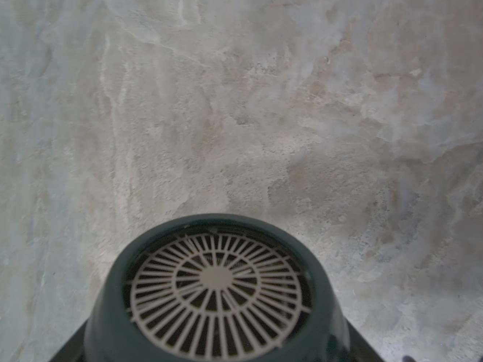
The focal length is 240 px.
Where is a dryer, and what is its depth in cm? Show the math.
Position in the image: (214, 294)
Endpoints: (98, 295), (335, 295)
Size in pixels = 335 - 98 = 237 px
True size ≈ 6.6 cm
Distance = focal length × true size / size in pixels = 240 × 6.6 / 237 = 6.7 cm
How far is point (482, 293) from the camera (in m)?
0.173
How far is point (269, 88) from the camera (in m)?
0.209
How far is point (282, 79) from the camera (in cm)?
20.8
